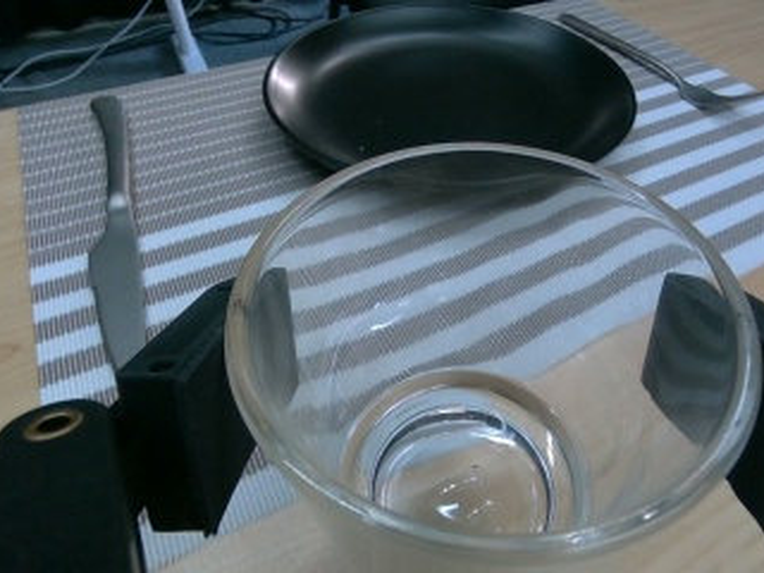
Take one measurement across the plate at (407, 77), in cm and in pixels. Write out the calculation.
Actual span ~ 21.1 cm
Opposite edges: (263, 90), (628, 80)
Apparent span = sqrt((628 - 263)**2 + (90 - 80)**2) = 365 px
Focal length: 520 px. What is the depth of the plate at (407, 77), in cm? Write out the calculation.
Distance from the camera = focal length * actual span / apparent span = 520 * 21.1 / 365 = 30.1 cm
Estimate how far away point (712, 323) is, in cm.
8.3
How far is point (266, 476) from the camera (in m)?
0.174
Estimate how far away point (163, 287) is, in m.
0.225
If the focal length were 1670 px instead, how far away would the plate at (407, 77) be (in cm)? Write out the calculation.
Distance from the camera = focal length * actual span / apparent span = 1670 * 21.1 / 365 = 96.5 cm
